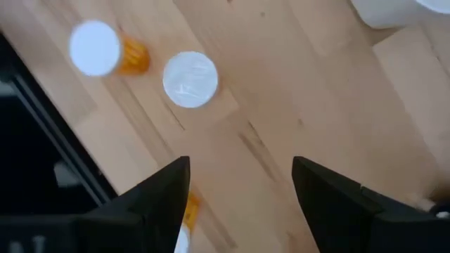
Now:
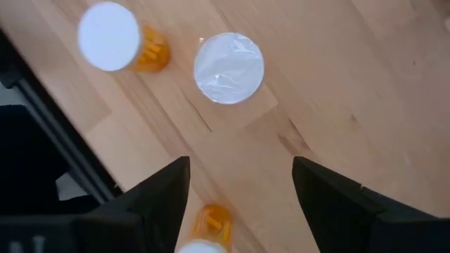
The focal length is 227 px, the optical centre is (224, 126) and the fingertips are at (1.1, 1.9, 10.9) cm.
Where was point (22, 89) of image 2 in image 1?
[17, 83]
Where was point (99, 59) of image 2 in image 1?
[87, 66]
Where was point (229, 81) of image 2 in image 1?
[190, 89]
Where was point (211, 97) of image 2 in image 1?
[175, 101]
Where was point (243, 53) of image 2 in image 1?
[199, 69]
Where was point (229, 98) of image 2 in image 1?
[190, 103]
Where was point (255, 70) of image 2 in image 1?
[209, 82]
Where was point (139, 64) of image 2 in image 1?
[123, 68]
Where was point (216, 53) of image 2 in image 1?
[179, 68]
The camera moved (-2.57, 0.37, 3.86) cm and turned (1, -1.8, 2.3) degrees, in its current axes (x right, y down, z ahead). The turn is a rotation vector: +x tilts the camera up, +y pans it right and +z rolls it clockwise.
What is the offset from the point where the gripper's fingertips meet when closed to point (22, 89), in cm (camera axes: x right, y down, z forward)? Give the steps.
In image 1: (17, 83)
Lens distortion: small
Corrected for the turn = (17, 83) rotated by (-1, 1.8, -2.3) degrees = (29, 96)
Parallax in x = 29 − 22 = 7 px, too small to triangulate
Depth by eye ≈ 23.4 cm
Right of the camera ≈ -21.0 cm
Down from the camera ≈ -3.8 cm
From the fingertips = (right, down, depth) − fingertips = (-21.0, -3.8, 23.4) − (1.1, 1.9, 10.9) = (-22.1, -5.7, 12.5) cm
If I closed now, would that point be between the fingertips? no
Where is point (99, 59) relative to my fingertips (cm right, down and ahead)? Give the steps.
In image 1: (87, 66)
Lens distortion: small
Corrected for the turn = (87, 66) rotated by (-1, 1.8, -2.3) degrees = (95, 77)
Parallax in y = 77 − 59 = 18 px
Pixels from centre = 77 − 126 = -49 px
Depth = (focal length × move down − pixels from centre × move ahead) / parallax = (227 × 0.37 − (-49) × 3.86) / 18 = (83.99 − (-189.14)) / 18 = 273.13 / 18 = 15.2 cm
Right of the camera = (x − centre x) × depth / focal length = (99 − 224) × 15.2 / 227 = -8.4 cm
Down from the camera = (y − centre y) × depth / focal length = (59 − 126) × 15.2 / 227 = -4.5 cm
From the fingertips = (right, down, depth) − fingertips = (-8.4, -4.5, 15.2) − (1.1, 1.9, 10.9) = (-9.5, -6.4, 4.3) cm
If I closed now, would that point be between the fingertips? no
